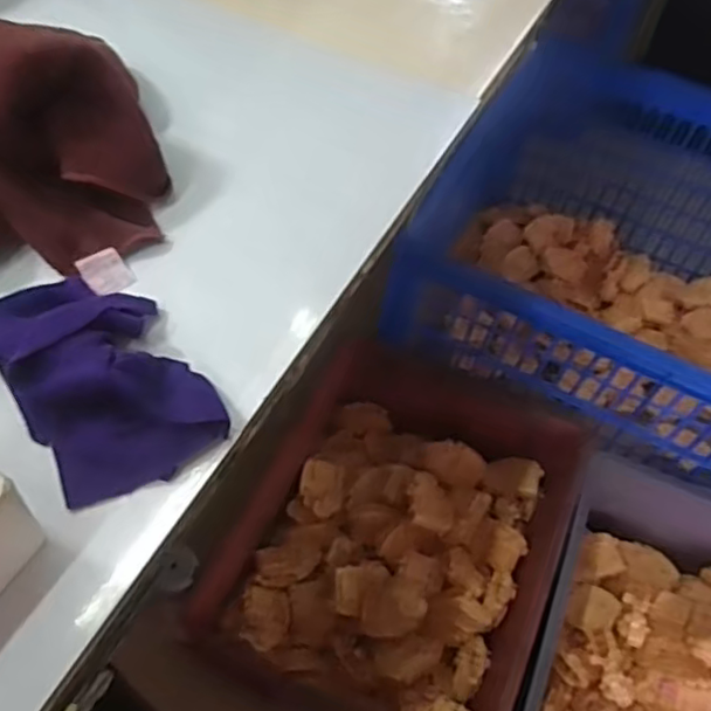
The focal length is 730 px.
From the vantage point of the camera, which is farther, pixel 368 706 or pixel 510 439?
pixel 510 439

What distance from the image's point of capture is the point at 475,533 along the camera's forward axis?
110.1cm

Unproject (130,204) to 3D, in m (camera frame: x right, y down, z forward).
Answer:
(-0.166, -0.111, 0.532)

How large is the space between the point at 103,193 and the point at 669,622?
3.149 feet

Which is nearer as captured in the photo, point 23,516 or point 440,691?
point 23,516

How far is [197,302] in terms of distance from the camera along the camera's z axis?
51.2cm

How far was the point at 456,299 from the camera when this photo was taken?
1.137 m

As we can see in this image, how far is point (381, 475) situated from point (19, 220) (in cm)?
75.3

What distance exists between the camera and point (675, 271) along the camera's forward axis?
1.539 metres

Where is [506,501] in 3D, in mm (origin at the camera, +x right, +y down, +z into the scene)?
(227, 222, 1129)

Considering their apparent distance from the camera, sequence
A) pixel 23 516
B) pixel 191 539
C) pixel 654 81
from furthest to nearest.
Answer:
pixel 654 81
pixel 191 539
pixel 23 516

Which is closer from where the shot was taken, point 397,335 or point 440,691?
point 440,691

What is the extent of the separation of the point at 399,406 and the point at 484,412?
0.136 meters

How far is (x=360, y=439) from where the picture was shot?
4.083 feet

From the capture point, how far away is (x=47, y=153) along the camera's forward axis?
0.492m

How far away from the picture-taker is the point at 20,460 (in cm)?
42.3

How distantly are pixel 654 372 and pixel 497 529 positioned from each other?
1.043 feet

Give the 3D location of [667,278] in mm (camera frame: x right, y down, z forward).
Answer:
(628, -154, 1547)

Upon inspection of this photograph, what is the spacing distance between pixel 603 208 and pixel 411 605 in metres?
0.918

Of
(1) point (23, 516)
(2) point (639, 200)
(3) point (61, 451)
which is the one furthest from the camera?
(2) point (639, 200)

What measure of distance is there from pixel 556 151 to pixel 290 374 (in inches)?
45.32

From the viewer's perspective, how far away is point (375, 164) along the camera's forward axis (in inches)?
26.62

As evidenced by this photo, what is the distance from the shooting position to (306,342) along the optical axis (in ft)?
1.643
